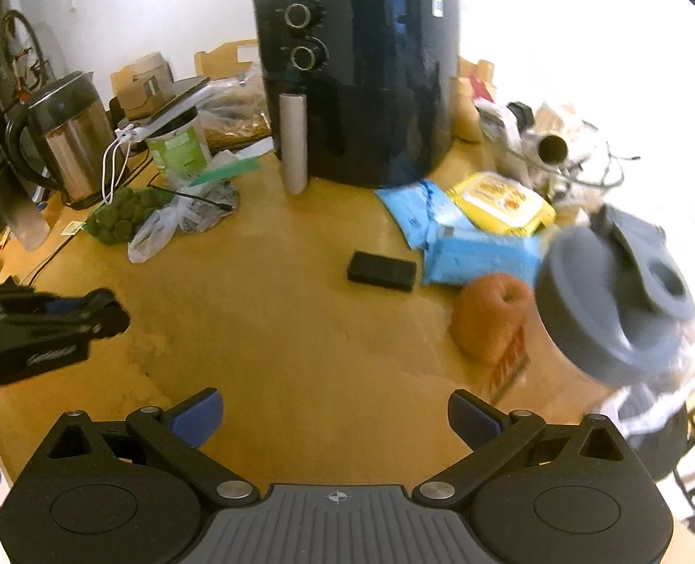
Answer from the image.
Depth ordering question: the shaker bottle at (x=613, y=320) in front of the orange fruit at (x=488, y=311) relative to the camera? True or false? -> True
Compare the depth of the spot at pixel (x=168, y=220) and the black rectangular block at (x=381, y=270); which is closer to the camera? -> black rectangular block at (x=381, y=270)
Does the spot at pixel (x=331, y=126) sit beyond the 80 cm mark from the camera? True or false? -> False
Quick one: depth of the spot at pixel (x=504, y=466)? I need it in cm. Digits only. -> 6.1
